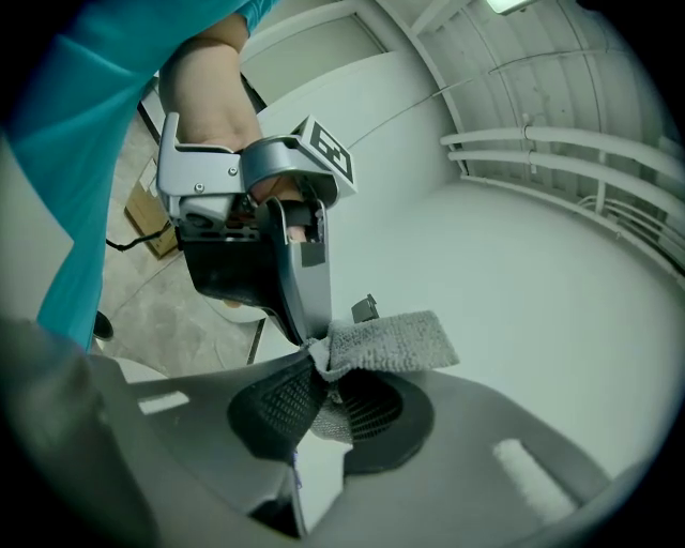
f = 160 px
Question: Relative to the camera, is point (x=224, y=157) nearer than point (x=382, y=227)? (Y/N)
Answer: Y

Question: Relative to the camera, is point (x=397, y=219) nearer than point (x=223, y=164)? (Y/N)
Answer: N

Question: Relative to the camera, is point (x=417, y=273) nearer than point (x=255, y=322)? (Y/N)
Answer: Y

